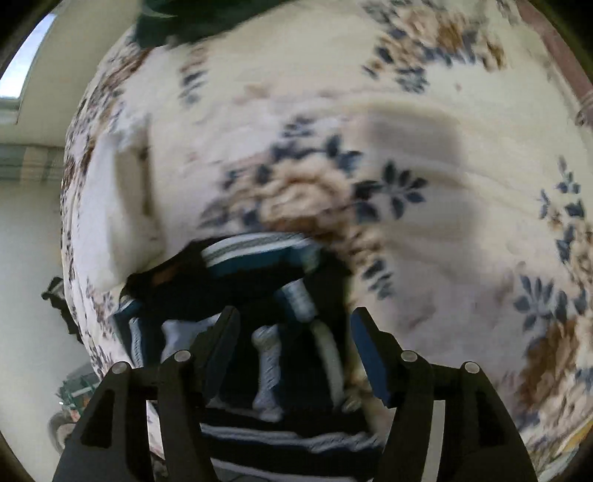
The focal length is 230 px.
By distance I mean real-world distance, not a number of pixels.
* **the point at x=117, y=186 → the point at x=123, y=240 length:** 0.080 metres
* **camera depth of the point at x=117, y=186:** 0.235 metres
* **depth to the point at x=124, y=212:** 0.235 metres
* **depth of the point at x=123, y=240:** 0.233 metres
